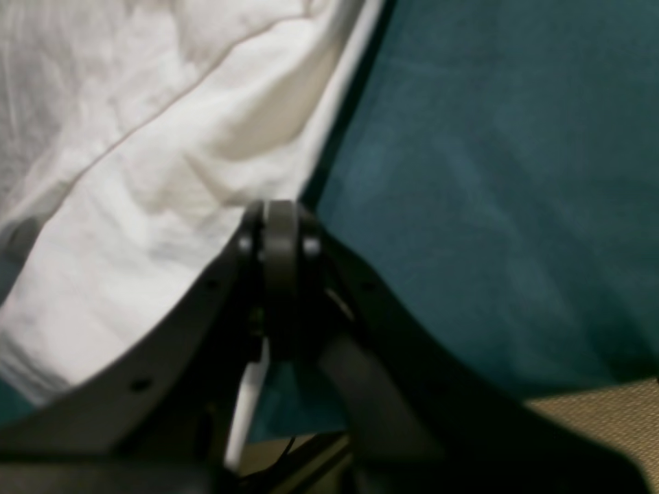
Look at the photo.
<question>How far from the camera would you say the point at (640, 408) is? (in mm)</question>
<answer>648 millimetres</answer>
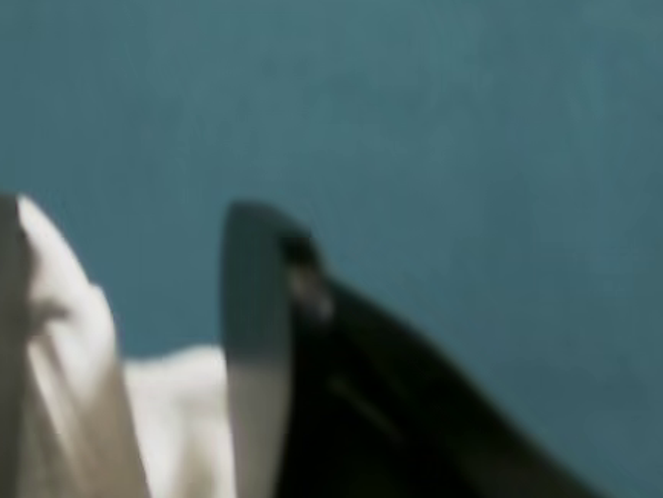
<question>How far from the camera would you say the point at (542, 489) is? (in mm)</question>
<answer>70 millimetres</answer>
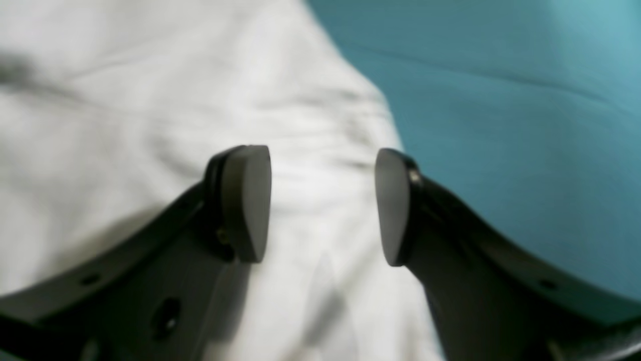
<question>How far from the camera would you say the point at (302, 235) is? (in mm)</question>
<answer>162 millimetres</answer>
